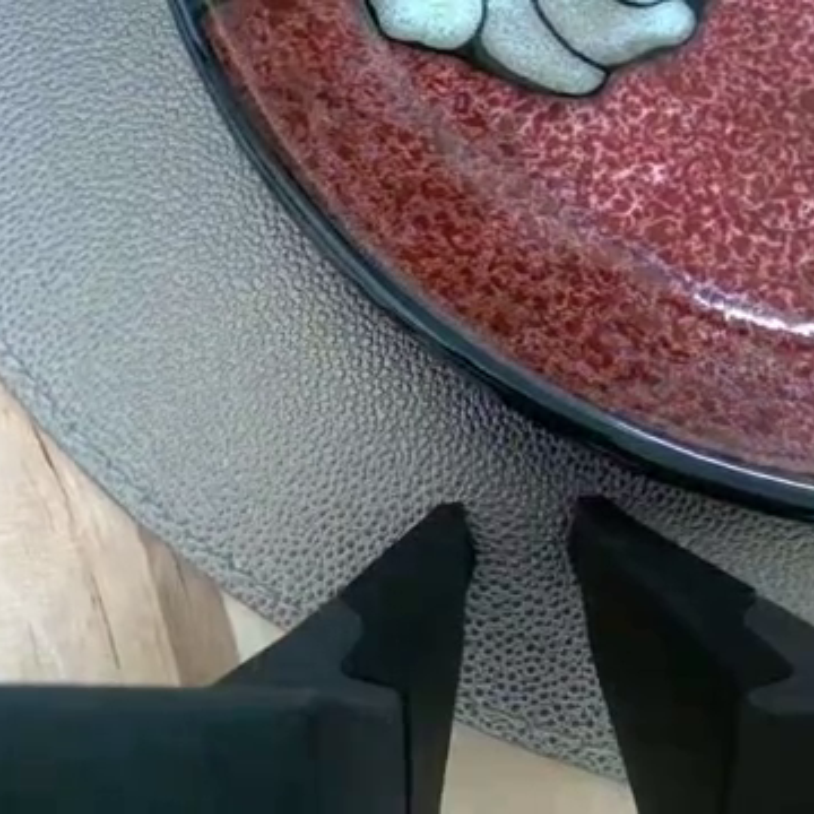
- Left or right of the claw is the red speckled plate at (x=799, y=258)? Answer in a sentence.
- It's right for the red speckled plate.
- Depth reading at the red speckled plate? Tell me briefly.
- Around 10.5 cm.
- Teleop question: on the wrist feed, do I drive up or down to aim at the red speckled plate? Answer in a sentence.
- Head up to aim at the red speckled plate.
